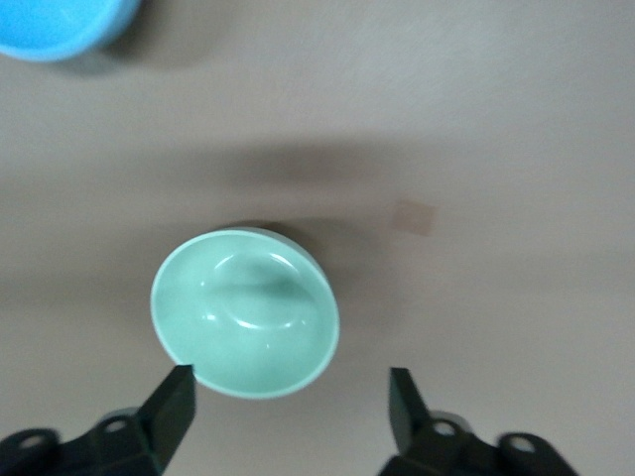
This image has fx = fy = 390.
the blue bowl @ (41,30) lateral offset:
16.8 cm left
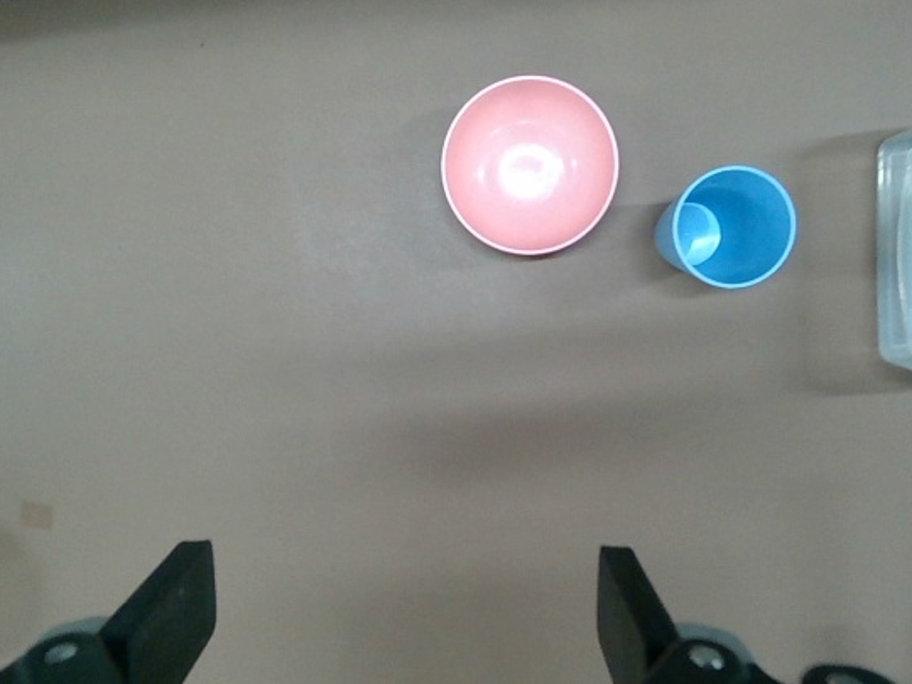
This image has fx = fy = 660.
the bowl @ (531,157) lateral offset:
7.8 cm right
